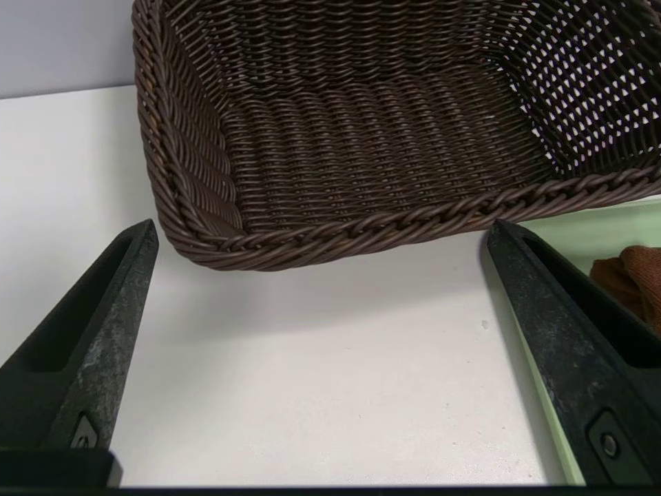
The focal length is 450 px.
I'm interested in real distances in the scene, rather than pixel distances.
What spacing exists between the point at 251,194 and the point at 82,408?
9.69 inches

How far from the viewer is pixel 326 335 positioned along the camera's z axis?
0.287 meters

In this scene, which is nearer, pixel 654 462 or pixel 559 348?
pixel 654 462

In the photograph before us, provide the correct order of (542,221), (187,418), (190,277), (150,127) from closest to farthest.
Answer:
1. (150,127)
2. (187,418)
3. (190,277)
4. (542,221)

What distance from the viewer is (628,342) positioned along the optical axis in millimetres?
86

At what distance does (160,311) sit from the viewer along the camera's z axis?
28.2 cm

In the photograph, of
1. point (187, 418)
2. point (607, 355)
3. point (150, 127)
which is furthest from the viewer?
point (187, 418)

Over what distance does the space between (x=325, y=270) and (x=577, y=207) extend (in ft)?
0.488

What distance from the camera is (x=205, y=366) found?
0.272 metres

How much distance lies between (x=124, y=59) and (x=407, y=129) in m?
0.226

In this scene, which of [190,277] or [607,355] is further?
[190,277]

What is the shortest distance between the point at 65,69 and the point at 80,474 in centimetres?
36.6

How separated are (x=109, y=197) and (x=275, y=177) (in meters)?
0.123

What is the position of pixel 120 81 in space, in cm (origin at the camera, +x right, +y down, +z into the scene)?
(-17.4, -13.8, 34.8)

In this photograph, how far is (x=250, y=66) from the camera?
12.62 inches

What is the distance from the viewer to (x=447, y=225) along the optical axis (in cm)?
21.1

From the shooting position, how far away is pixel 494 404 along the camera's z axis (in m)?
0.281

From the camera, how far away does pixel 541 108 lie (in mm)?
345

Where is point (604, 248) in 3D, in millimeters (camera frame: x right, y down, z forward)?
(187, 0, 325)

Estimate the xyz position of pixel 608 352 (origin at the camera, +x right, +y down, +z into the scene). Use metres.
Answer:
(0.048, 0.018, 0.082)

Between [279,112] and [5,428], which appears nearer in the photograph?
[5,428]

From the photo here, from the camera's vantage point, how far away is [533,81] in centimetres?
34.8

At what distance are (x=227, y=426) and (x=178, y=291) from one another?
0.299ft
